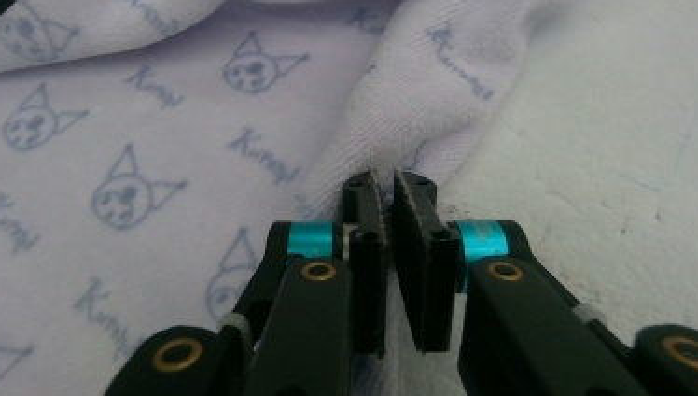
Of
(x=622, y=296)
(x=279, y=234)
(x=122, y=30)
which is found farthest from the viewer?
(x=122, y=30)

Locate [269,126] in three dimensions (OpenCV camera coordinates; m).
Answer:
(-0.024, -0.021, 0.120)

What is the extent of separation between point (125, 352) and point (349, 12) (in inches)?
4.92

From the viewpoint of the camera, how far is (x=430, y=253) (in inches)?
2.86

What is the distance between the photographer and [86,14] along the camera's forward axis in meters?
0.12

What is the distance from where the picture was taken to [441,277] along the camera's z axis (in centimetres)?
7.4

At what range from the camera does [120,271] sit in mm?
118

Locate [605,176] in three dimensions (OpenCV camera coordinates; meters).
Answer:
(0.074, -0.006, 0.117)

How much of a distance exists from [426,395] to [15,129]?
0.536ft

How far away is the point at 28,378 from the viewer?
0.352 ft

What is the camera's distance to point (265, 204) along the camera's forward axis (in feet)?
0.39

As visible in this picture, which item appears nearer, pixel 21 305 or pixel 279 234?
pixel 279 234

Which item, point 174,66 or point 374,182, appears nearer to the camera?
point 374,182

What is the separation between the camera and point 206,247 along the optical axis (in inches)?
4.67

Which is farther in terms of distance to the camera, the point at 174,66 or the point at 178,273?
the point at 174,66

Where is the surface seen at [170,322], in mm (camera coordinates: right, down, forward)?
(-48, 33, 109)

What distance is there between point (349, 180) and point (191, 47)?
0.09 meters

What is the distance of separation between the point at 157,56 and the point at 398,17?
0.09 meters

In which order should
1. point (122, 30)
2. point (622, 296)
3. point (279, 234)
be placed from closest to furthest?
point (279, 234) < point (622, 296) < point (122, 30)

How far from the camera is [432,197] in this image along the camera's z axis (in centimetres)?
9.0

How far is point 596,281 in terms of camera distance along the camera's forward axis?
0.10m

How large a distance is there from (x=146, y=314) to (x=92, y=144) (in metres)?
0.06

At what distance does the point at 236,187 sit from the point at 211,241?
18mm
